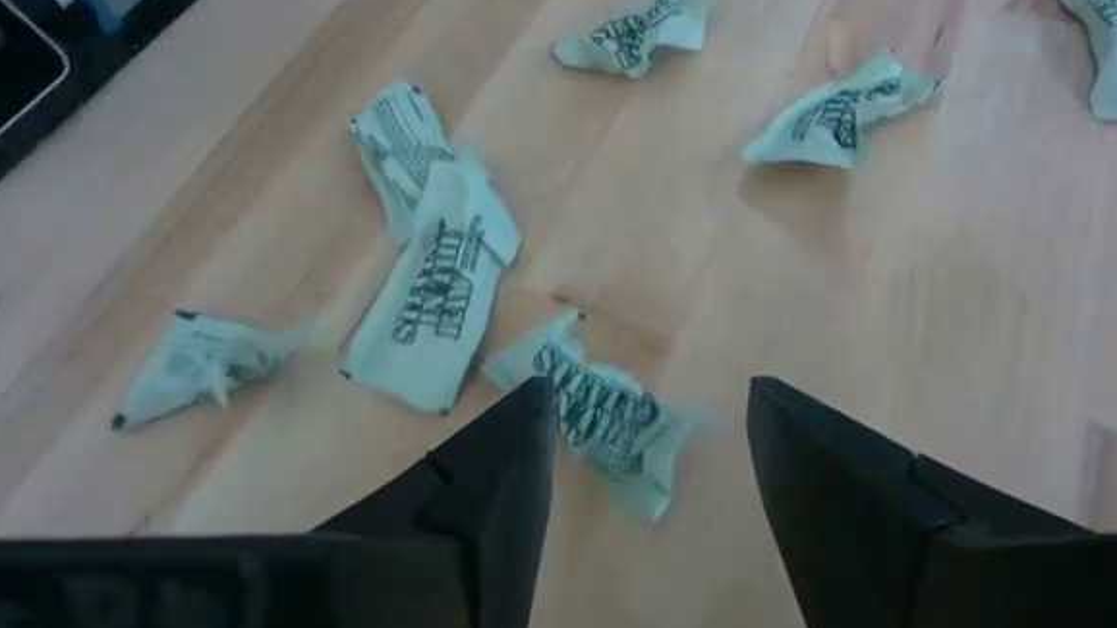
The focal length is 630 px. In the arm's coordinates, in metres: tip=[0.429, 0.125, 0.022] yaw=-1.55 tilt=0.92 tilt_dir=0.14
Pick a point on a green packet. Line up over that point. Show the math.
Green packet: at (600, 408)
Where the gripper would land: (675, 445)
Gap right in the picture ≈ -0.016 m
Gap up in the picture ≈ 0.009 m
Picture right, in the arm's axes = (cos(yaw), sin(yaw)) = (cos(-1.55), sin(-1.55)) = (0.021, -1.000)
Picture up, in the arm's axes = (-sin(yaw), cos(yaw)) = (1.000, 0.021)
Move = gap right × picture right + gap up × picture up = -0.016 × (0.021, -1.000) + 0.009 × (1.000, 0.021) = (0.009, 0.016) m
New position = tip + move = (0.429, 0.125) + (0.009, 0.016) = (0.438, 0.141) m
Distance to move = √(0.009² + 0.016²) = 0.018 m
Lined up to begin with (within 0.02 m)? 0.018 < 0.02, so yes
